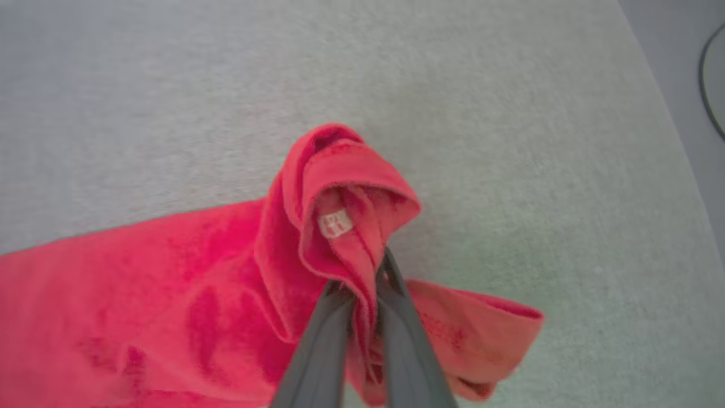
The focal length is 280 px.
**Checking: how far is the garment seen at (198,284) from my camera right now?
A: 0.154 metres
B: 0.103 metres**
A

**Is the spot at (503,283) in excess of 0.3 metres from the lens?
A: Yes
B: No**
B

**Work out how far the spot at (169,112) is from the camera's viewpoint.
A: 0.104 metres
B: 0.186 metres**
B

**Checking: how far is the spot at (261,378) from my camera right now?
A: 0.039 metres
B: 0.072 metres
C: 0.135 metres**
C

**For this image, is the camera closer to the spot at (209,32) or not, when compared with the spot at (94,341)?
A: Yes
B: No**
B

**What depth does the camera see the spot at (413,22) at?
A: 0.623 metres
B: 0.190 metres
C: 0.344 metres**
B

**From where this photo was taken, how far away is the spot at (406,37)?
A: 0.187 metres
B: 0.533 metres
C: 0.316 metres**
A

